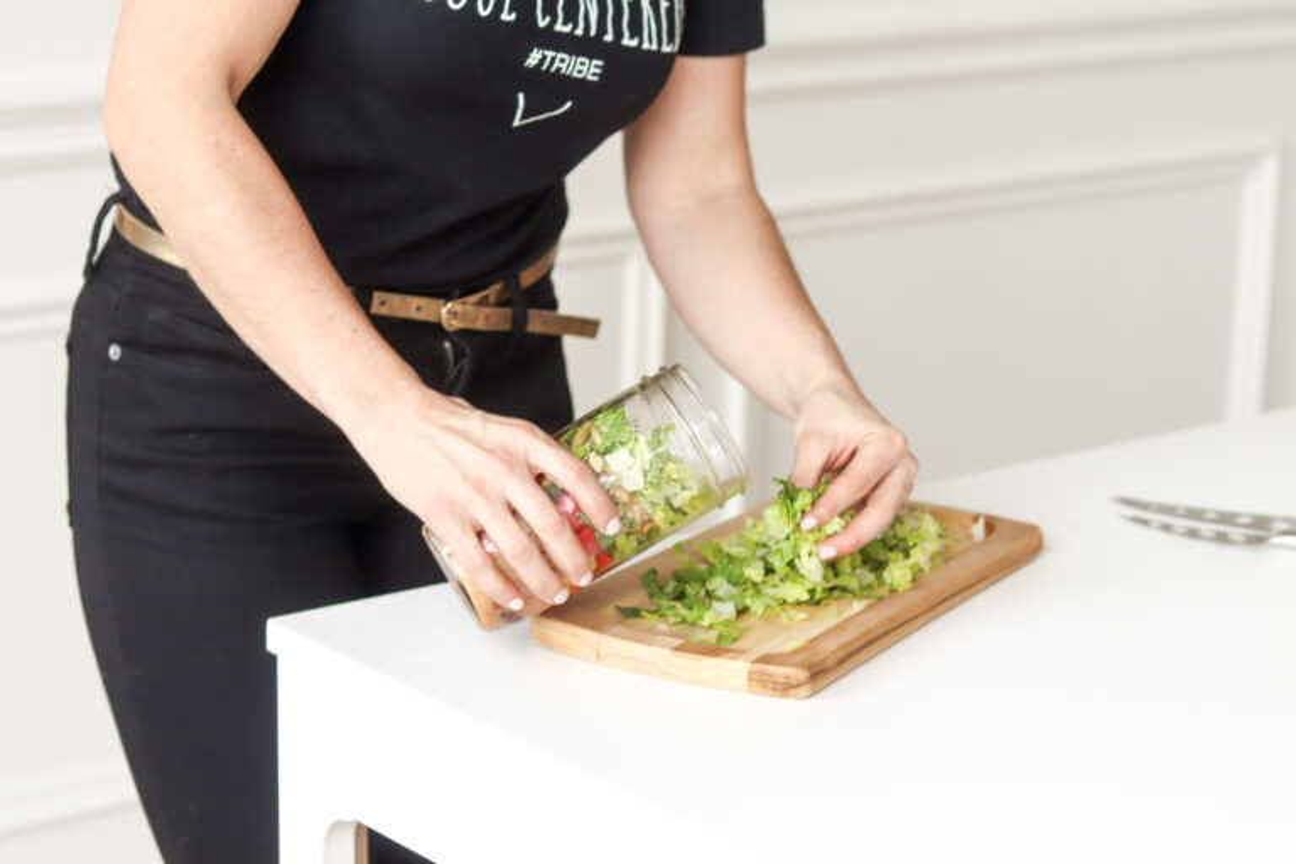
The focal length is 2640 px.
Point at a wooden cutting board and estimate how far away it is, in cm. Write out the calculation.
Position in the image: (770, 635)
Endpoints: (537, 640), (1038, 549)
Size in the image = sqrt((1038 - 537)^2 + (640 - 549)^2) = 509 px
Actual size: about 28.4 cm
Depth = focal length * actual size / size in the image = 2640 * 28.4 / 509 = 147.3 cm
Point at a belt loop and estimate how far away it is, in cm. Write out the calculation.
Position in the image: (97, 230)
Endpoints: (83, 277), (118, 189)
Size in the image = sqrt((118 - 83)^2 + (277 - 189)^2) = 95 px
Actual size: about 6.1 cm
Depth = focal length * actual size / size in the image = 2640 * 6.1 / 95 = 169.5 cm
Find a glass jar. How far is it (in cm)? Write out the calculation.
Position in the image: (637, 475)
Endpoints: (468, 606), (714, 414)
Size in the image = sqrt((714 - 468)^2 + (606 - 414)^2) = 312 px
Actual size: about 17.0 cm
Depth = focal length * actual size / size in the image = 2640 * 17.0 / 312 = 143.8 cm
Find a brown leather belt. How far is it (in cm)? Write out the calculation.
Position in the image: (410, 306)
Endpoints: (117, 232), (596, 326)
Size in the image = sqrt((596 - 117)^2 + (326 - 232)^2) = 488 px
Actual size: about 31.3 cm
Depth = focal length * actual size / size in the image = 2640 * 31.3 / 488 = 169.3 cm
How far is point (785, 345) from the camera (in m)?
1.727
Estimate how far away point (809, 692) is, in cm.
141.6
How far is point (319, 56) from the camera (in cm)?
156.3
